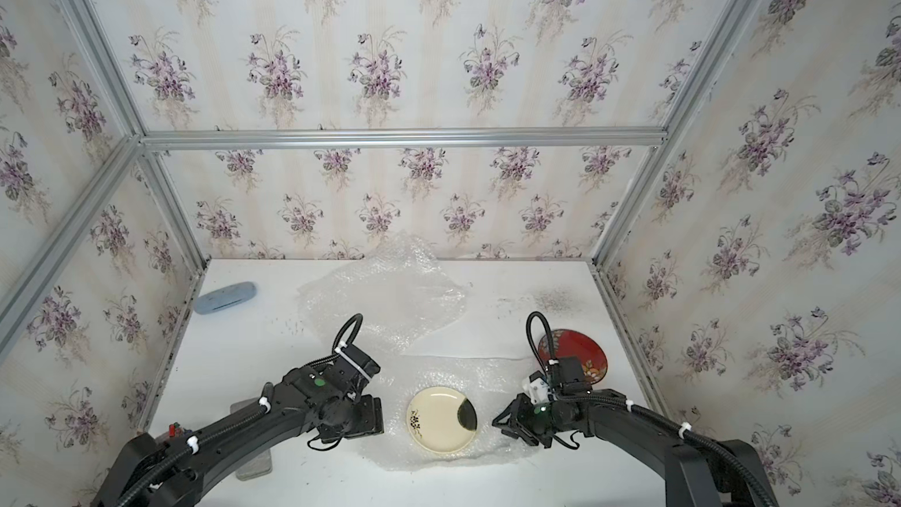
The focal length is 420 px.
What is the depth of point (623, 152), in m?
1.024
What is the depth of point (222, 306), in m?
1.094
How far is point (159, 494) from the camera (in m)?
0.404
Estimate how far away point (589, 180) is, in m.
1.084
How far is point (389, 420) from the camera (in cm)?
89.9
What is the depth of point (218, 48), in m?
0.844
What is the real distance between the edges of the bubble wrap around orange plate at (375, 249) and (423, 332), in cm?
29.0
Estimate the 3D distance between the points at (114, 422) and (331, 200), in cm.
70.0
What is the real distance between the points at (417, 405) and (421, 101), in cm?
67.2
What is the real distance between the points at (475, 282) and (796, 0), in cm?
78.3
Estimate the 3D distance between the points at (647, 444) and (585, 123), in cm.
74.5
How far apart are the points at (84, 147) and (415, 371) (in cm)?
80.2
